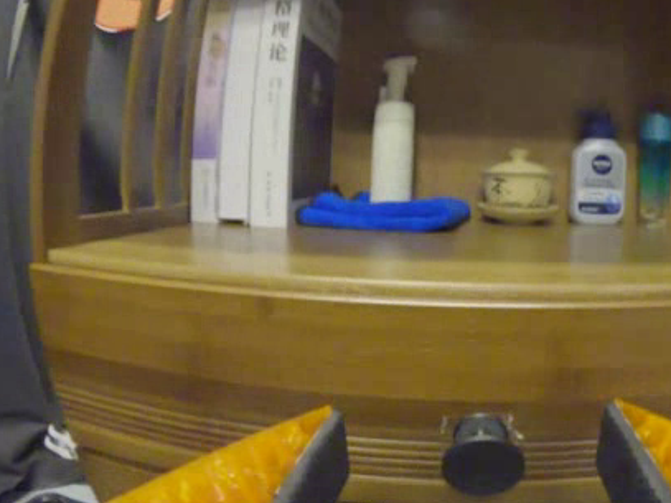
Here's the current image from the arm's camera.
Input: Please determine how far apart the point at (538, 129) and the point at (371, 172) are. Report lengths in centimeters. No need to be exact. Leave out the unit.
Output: 19
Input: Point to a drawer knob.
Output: (482, 454)
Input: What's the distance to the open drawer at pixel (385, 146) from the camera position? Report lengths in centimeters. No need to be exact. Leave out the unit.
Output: Not in view
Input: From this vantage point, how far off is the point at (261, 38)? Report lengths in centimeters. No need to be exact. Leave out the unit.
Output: 44
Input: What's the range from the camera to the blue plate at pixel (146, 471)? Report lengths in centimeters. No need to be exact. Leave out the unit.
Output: Blue plate not visible
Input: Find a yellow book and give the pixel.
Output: Can't see any yellow book
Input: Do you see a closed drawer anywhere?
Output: Yes
